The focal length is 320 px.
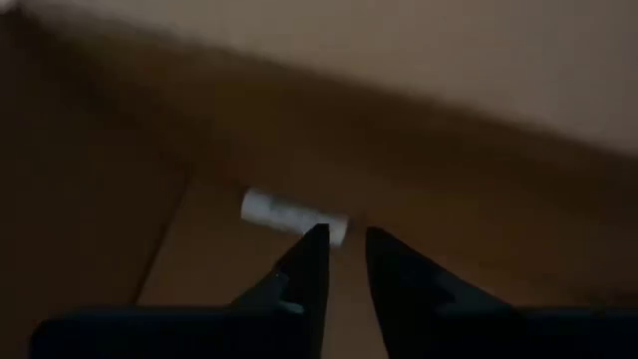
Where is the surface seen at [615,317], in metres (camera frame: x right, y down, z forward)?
(0.032, 0.015, 0.035)

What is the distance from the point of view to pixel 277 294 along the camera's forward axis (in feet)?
0.200

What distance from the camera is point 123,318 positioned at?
0.035m

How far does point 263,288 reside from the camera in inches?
2.51

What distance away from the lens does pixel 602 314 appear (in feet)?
0.116

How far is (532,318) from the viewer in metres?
0.035

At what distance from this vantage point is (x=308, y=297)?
6.3 centimetres

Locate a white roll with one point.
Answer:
[284,211]

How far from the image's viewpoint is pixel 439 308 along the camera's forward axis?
58mm

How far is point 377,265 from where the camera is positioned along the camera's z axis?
91mm
